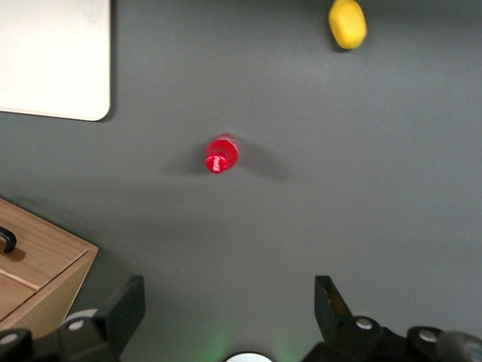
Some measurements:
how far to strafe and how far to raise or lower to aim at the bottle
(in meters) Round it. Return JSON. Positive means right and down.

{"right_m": -0.02, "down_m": -0.06}

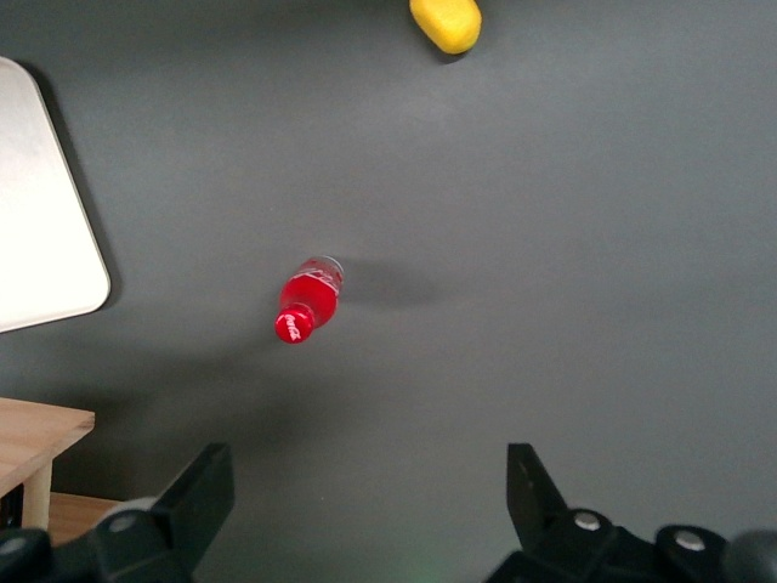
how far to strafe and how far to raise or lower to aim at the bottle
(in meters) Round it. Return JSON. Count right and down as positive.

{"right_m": -0.06, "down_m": -0.02}

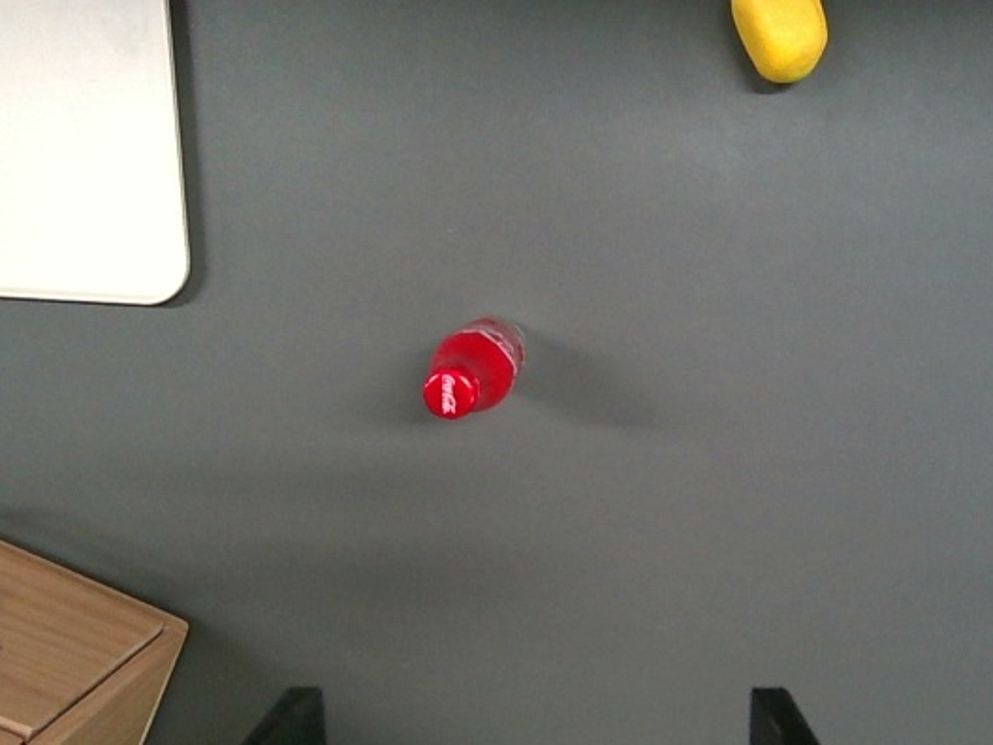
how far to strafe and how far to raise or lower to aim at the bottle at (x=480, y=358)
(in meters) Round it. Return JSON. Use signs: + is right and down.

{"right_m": -0.05, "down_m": -0.07}

